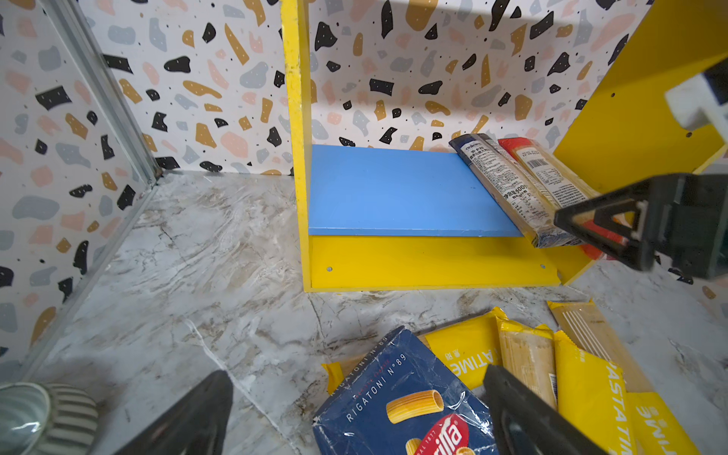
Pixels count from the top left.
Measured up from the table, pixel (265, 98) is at 155 millimetres.
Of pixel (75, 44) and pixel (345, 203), pixel (345, 203) is lower.
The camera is 378 millimetres above the table.
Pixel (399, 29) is 286 millimetres above the table.
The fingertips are 275 millimetres off the table.
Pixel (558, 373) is 62 millimetres above the table.
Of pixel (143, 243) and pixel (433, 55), pixel (143, 243) is lower.
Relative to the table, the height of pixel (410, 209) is 143 millimetres.
